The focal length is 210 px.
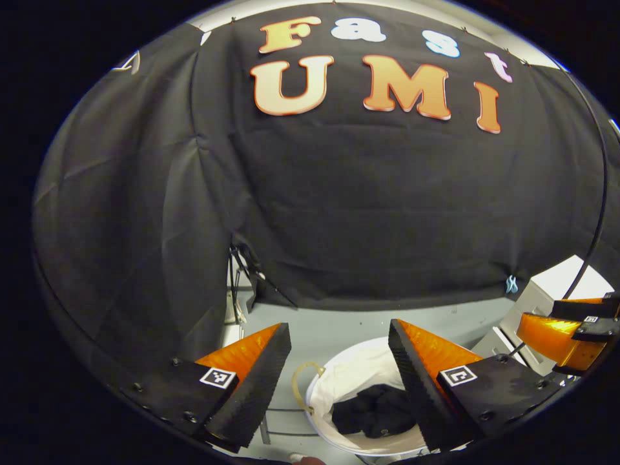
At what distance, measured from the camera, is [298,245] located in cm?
93.3

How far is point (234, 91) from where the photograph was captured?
1.994 ft

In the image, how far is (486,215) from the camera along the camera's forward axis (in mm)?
662

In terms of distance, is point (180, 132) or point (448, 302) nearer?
point (180, 132)

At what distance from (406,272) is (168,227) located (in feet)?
3.526

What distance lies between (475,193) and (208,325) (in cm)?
131.7

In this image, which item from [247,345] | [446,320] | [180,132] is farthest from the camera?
[446,320]

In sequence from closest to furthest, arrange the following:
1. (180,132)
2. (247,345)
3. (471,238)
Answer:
(247,345), (180,132), (471,238)

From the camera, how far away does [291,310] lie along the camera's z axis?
1120 mm

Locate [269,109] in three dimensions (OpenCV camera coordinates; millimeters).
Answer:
(-164, -505, 620)

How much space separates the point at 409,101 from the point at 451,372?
78.9 centimetres

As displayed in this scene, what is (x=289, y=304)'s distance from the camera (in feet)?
3.727

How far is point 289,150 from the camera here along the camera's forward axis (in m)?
0.702

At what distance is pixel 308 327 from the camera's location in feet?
3.318

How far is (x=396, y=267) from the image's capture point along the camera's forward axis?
3.043 feet

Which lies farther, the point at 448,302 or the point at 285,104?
the point at 448,302

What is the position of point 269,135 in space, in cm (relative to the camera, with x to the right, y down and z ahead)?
(-16.1, -40.5, 68.5)

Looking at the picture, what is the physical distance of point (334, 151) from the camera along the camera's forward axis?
676mm

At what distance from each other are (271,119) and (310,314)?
109.5 cm

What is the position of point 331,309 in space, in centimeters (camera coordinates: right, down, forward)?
(11.4, 49.6, 109.9)

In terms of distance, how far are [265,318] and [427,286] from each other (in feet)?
3.097

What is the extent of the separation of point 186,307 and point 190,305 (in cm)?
2.4

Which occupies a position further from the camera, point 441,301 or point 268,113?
point 441,301
